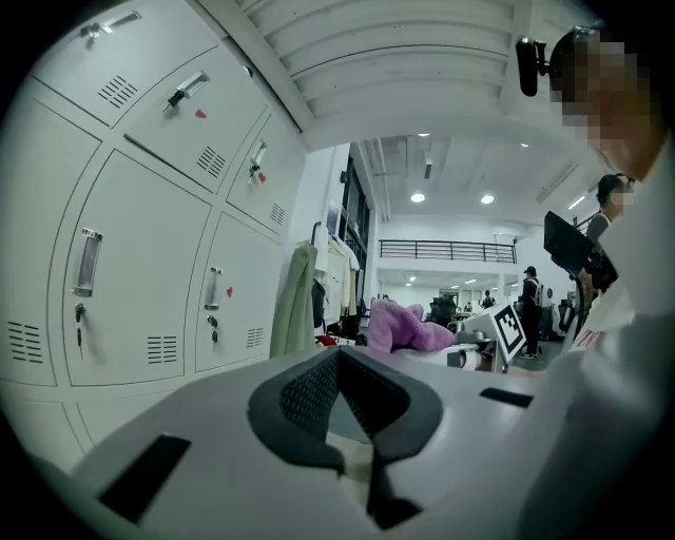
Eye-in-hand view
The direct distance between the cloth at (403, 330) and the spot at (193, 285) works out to 1.4 feet.
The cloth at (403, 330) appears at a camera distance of 0.5 feet.
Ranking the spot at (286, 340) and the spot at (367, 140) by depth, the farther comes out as the spot at (367, 140).
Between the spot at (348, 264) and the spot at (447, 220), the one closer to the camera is the spot at (348, 264).
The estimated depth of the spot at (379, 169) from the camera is 14.3 feet.
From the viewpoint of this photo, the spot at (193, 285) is 1.0 feet away.
